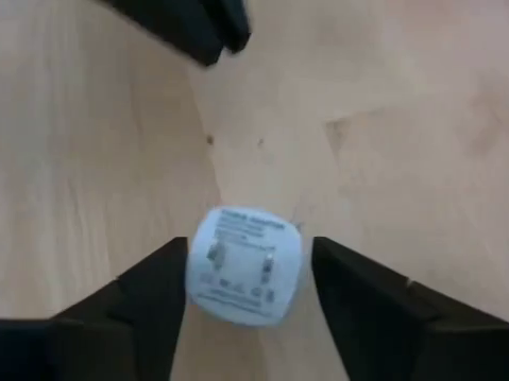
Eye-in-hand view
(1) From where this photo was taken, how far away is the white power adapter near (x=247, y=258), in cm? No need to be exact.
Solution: 9 centimetres
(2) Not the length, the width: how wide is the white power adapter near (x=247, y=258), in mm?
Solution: 29 millimetres
